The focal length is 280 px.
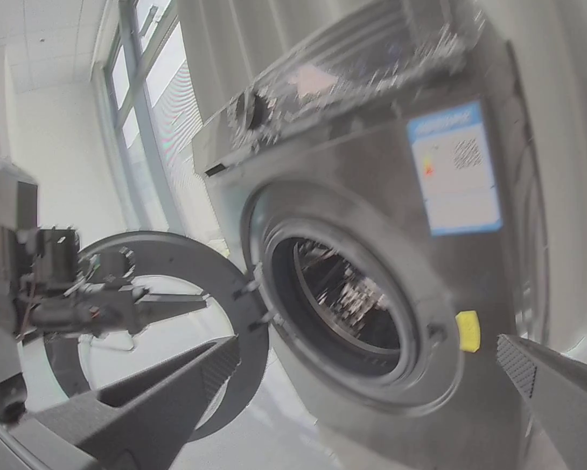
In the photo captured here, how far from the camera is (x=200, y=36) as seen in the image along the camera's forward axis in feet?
3.425

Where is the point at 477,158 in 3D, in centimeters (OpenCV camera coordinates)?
(14.7, -6.1, 18.7)

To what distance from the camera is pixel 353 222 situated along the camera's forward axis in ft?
1.095

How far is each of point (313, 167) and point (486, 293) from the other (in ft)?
0.795

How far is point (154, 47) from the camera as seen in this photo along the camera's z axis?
194.4cm

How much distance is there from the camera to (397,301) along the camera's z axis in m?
0.333

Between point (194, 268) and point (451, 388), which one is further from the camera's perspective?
point (194, 268)

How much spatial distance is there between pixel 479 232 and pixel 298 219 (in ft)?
0.854

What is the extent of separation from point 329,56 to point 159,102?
261.0cm

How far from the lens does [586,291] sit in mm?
458

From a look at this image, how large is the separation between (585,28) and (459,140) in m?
0.516

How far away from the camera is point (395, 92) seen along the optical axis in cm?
21.4

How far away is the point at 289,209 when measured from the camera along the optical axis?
42.7cm

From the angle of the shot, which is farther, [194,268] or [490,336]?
[194,268]

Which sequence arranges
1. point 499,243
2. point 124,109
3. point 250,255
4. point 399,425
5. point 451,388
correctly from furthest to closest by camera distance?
point 124,109, point 250,255, point 399,425, point 451,388, point 499,243

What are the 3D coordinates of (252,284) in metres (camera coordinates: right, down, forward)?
(-0.087, 0.103, 0.596)

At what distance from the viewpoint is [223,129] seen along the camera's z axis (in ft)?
1.534

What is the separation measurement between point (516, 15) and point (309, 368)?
87.5 cm

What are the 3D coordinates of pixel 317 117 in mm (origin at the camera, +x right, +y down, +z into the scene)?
(23, -127, 290)

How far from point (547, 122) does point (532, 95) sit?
2.65 inches

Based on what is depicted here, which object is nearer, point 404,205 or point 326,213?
point 404,205

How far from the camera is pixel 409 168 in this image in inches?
9.43

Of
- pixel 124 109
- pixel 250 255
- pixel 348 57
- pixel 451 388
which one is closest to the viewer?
pixel 348 57
